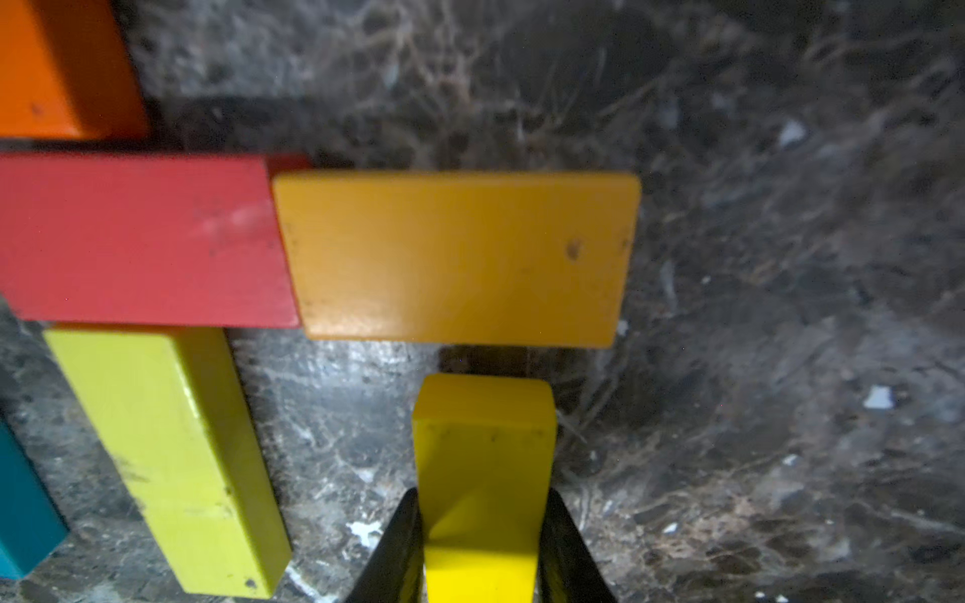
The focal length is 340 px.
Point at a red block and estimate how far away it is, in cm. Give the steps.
Position in the image: (141, 240)
Endpoints: (148, 324), (150, 155)
Size in the image = sqrt((150 - 148)^2 + (324 - 155)^2) = 169 px
Actual size: about 3.3 cm
Distance = focal length * actual size / size in the image = 340 * 3.3 / 169 = 6.6 cm
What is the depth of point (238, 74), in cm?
6.3
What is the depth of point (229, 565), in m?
0.101
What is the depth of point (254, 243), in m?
0.062
